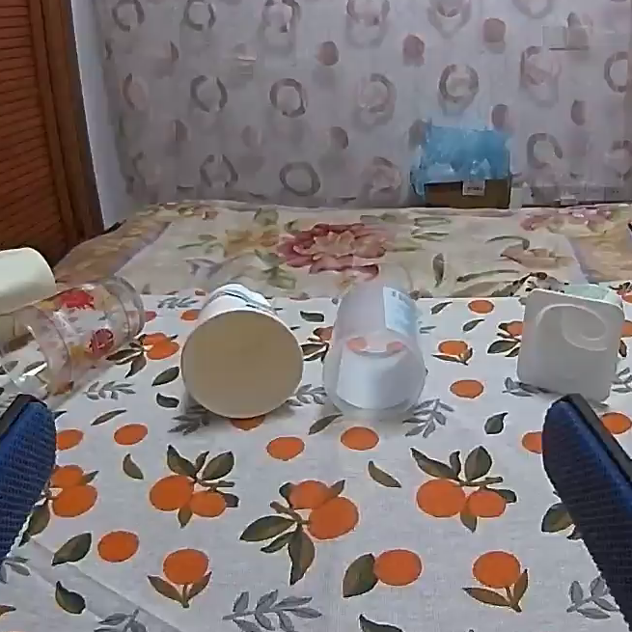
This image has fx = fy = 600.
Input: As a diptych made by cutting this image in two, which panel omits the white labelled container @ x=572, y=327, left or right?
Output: left
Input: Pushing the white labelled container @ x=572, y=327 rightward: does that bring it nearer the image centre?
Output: no
